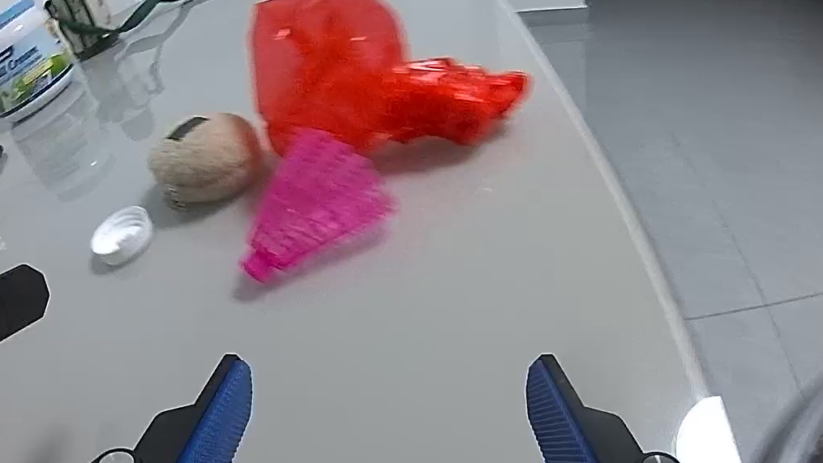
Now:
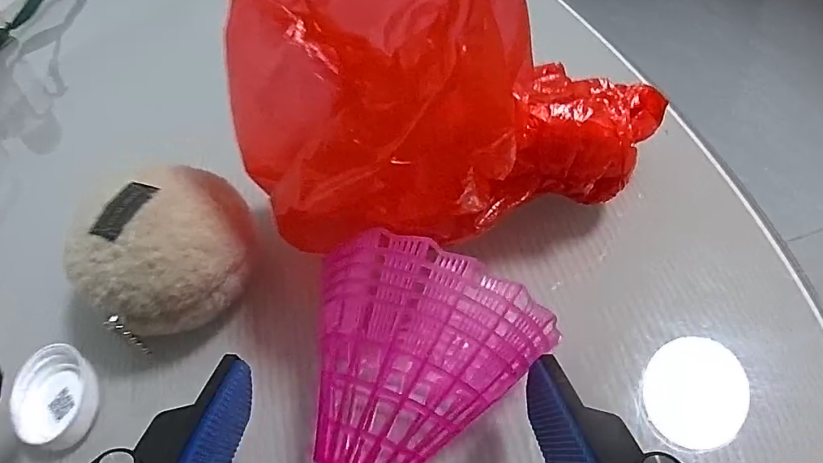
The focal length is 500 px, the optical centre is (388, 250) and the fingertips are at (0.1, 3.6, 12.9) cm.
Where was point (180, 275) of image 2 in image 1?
[211, 159]
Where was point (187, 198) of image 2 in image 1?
[224, 124]
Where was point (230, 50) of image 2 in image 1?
[254, 45]
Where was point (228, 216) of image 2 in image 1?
[245, 138]
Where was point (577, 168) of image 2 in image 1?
[439, 115]
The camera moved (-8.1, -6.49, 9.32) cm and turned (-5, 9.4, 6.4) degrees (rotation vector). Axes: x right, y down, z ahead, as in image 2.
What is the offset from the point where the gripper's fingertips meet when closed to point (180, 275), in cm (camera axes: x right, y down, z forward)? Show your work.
Same point in image 1: (211, 159)
Lens distortion: too large to triangulate
Depth ≈ 14.0 cm
Right of the camera ≈ -6.2 cm
Down from the camera ≈ 0.7 cm
From the fingertips = (right, down, depth) - fingertips = (-6.2, 0.7, 14.0) - (0.1, 3.6, 12.9) = (-6.3, -2.9, 1.1) cm
Would the fingertips close on that exact spot? no
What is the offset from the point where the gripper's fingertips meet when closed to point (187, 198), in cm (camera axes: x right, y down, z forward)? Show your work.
Same point in image 1: (224, 124)
Lens distortion: too large to triangulate
Depth ≈ 14.9 cm
Right of the camera ≈ -6.4 cm
Down from the camera ≈ -1.7 cm
From the fingertips = (right, down, depth) - fingertips = (-6.4, -1.7, 14.9) - (0.1, 3.6, 12.9) = (-6.5, -5.3, 2.0) cm
Would the fingertips close on that exact spot? no
